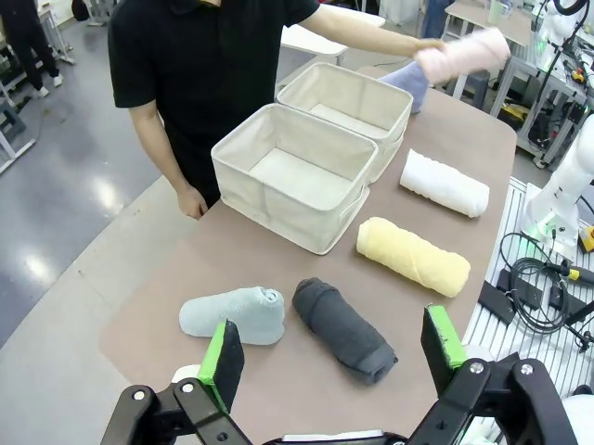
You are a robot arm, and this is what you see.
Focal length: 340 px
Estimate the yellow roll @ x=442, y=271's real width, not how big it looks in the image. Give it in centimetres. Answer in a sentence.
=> The real width of the yellow roll @ x=442, y=271 is roughly 7.4 cm.
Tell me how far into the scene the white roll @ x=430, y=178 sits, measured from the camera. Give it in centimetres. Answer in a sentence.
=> The distance between the camera and the white roll @ x=430, y=178 comes out to 70.0 cm.
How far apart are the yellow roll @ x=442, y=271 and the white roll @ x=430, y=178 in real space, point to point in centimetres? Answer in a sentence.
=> Taking depth into account, the yellow roll @ x=442, y=271 and the white roll @ x=430, y=178 are 23.4 cm apart.
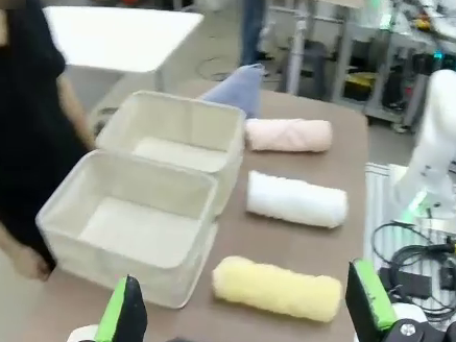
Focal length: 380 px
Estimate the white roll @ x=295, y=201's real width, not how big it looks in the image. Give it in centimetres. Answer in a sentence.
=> The real width of the white roll @ x=295, y=201 is roughly 8.8 cm.
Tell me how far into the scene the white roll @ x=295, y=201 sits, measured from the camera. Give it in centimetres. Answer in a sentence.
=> The distance between the camera and the white roll @ x=295, y=201 comes out to 75.8 cm.
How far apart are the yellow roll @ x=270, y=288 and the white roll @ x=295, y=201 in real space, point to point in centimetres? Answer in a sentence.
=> Taking depth into account, the yellow roll @ x=270, y=288 and the white roll @ x=295, y=201 are 21.2 cm apart.
